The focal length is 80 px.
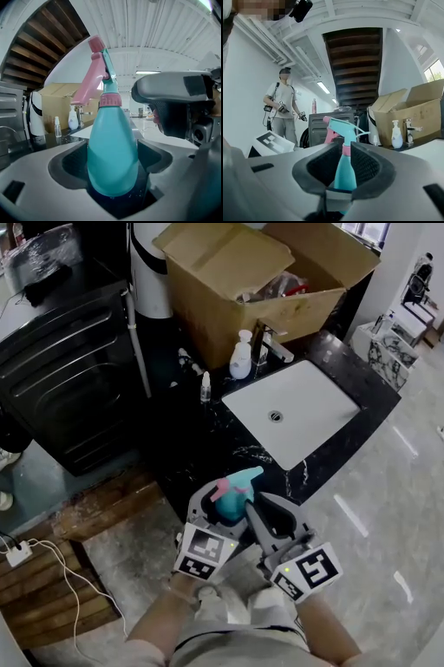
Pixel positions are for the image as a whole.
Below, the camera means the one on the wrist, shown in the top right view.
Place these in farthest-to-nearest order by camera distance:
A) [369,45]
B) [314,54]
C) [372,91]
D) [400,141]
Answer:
[372,91] > [314,54] > [369,45] > [400,141]

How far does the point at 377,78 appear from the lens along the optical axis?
1.702 metres

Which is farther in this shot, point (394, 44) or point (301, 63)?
point (301, 63)

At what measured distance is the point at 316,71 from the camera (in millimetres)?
2264

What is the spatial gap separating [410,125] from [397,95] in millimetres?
265

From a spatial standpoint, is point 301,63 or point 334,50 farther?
point 301,63

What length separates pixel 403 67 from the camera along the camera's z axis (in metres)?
0.831

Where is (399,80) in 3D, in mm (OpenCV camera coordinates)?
(1217, -554, 1039)

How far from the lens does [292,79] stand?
2.139m

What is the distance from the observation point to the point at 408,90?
0.844 metres

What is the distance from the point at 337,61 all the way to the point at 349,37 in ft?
1.986

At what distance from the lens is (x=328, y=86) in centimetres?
359.0

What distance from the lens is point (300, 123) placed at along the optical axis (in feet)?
7.977

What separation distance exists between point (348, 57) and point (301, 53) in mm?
1100

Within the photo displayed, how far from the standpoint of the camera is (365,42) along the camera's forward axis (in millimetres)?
1186

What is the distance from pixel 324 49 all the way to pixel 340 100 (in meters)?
1.513

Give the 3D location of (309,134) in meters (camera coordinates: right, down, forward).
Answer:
(-0.265, 0.263, 0.817)
